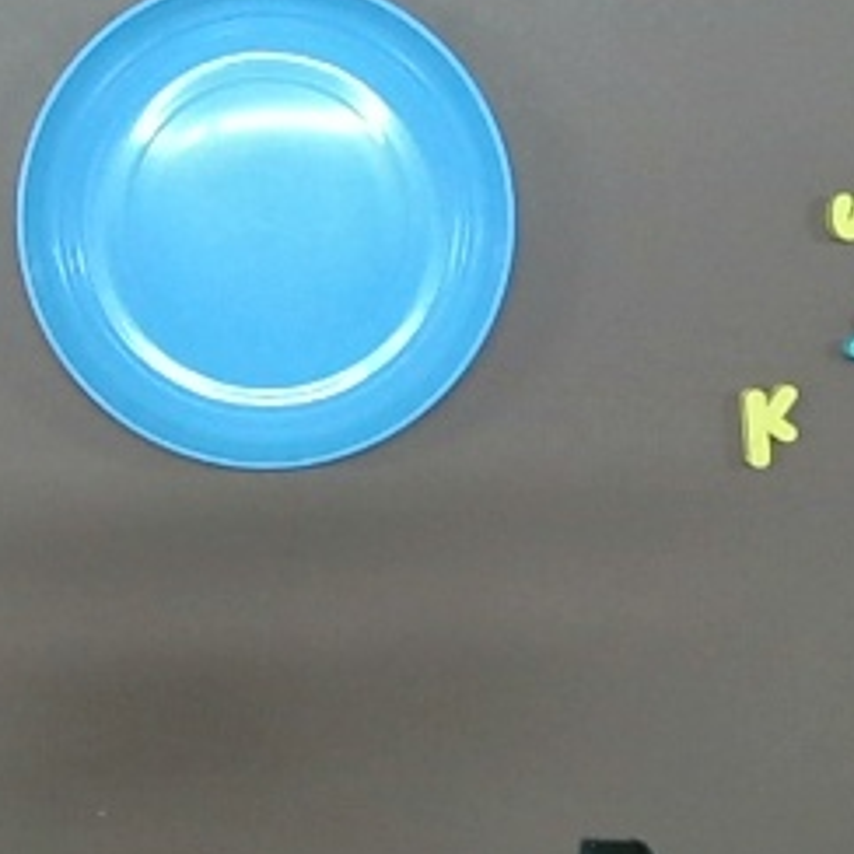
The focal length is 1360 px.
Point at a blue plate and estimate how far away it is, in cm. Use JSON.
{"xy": [267, 176], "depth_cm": 55.5}
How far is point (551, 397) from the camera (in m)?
0.57
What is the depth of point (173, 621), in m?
0.58
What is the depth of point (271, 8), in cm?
53.8
